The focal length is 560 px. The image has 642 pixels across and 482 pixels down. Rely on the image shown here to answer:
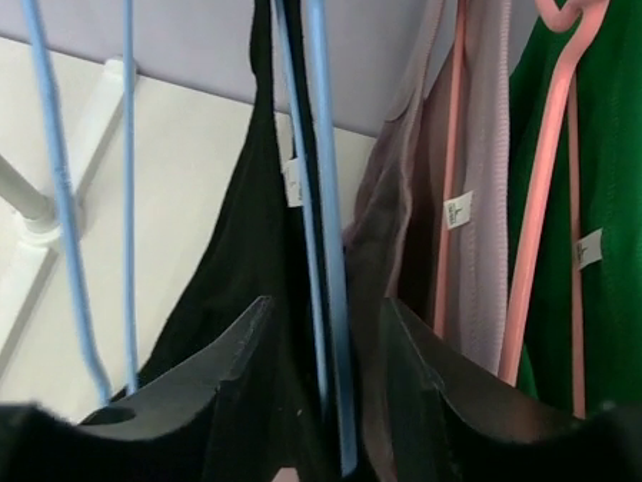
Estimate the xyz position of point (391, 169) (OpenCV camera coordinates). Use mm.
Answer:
(40, -41, 320)

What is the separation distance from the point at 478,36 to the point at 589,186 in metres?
0.071

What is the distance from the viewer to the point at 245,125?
0.590 m

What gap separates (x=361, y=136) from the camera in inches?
23.07

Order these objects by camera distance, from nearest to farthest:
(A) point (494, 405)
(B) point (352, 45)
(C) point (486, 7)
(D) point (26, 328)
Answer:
1. (A) point (494, 405)
2. (C) point (486, 7)
3. (B) point (352, 45)
4. (D) point (26, 328)

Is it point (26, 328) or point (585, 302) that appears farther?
point (26, 328)

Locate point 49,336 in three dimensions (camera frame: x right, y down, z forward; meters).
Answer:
(-0.247, 0.087, 0.512)

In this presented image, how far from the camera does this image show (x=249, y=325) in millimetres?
119

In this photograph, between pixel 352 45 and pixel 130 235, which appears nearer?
pixel 352 45

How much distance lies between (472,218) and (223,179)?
0.412 metres

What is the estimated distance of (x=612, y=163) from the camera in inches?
7.65

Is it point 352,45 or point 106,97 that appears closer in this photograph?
point 352,45

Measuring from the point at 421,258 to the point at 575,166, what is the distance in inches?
3.46

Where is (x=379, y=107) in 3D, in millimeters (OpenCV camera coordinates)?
(57, -129, 540)

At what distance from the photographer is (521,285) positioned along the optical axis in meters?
0.155

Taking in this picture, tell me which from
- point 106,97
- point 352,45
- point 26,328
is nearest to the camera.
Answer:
point 352,45

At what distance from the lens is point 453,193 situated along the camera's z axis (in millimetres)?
209

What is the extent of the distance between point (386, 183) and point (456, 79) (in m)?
0.110

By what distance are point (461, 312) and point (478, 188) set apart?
4.2cm

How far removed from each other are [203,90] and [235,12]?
0.147 metres

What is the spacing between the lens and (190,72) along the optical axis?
22.95 inches

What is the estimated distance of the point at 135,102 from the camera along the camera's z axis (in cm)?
59.9

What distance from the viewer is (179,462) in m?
0.051
